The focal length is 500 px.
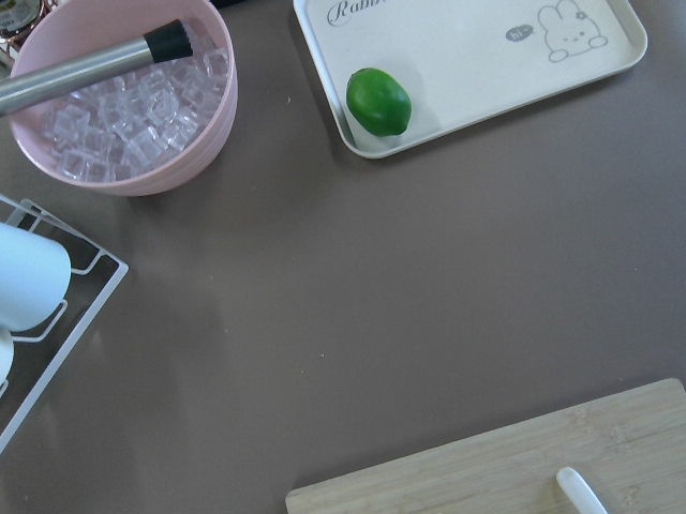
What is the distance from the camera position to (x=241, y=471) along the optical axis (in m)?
0.420

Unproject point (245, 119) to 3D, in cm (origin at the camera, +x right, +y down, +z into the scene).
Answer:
(-9.9, -14.3, 50.6)

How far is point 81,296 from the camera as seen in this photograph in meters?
0.472

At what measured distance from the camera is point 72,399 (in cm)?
45.1

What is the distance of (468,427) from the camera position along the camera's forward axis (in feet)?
1.348

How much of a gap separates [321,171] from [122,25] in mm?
231

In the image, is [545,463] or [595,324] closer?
[545,463]

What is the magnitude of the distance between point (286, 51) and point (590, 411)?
0.441 metres

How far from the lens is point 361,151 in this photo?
1.579 feet

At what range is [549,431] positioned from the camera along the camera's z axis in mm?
391

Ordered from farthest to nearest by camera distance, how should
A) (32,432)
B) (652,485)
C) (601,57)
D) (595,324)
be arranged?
(601,57) → (32,432) → (595,324) → (652,485)

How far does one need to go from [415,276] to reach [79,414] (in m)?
0.326

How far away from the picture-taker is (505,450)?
1.282ft

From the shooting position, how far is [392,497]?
0.390 m

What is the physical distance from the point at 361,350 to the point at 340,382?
0.033 meters

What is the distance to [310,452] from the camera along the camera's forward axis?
41.9 centimetres

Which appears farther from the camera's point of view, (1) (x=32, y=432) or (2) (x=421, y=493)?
(1) (x=32, y=432)

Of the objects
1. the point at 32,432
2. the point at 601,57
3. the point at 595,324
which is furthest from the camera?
the point at 601,57

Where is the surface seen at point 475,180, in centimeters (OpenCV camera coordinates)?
(12.3, -7.4, 46.4)

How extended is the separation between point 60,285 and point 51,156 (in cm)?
11.9

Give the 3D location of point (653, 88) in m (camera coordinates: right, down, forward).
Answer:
(0.293, -0.162, 0.469)

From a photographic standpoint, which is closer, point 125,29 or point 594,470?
point 594,470

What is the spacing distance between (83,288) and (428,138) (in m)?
0.357
